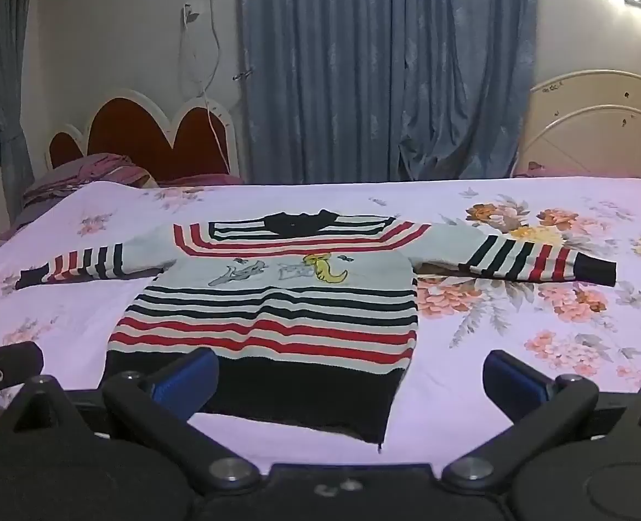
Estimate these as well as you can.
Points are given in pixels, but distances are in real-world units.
Q1. Report the point-to-point distance between the spot at (x=232, y=17) and the spot at (x=28, y=156).
A1. About 1.51 meters.

Q2. How much distance separates the camera from the spot at (x=43, y=308)?
A2. About 0.60 meters.

Q3. At what distance from the camera does the spot at (x=408, y=126) appear?
A3. About 1.89 meters.

